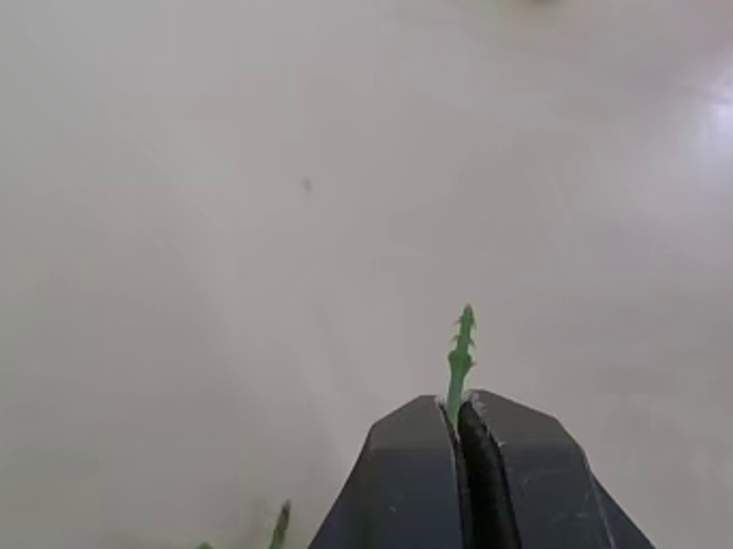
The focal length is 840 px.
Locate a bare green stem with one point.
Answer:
(460, 340)

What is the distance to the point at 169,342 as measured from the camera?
16.0cm

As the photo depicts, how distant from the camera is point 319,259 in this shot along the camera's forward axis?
197 mm

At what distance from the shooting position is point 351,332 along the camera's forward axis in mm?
188

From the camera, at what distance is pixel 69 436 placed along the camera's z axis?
139 mm

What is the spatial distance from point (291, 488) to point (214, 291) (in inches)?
1.74

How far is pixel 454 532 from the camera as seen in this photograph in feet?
0.216

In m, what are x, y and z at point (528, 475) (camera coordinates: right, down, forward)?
(0.014, 0.017, 0.071)

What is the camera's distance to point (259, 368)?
6.63 inches

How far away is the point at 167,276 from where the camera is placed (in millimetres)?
170

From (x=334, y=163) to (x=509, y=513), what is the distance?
6.40 inches

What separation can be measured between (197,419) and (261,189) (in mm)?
66

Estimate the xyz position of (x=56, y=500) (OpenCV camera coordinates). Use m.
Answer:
(-0.049, 0.036, 0.131)

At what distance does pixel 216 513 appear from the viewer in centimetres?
14.4

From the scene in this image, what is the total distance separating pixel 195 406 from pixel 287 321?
32mm
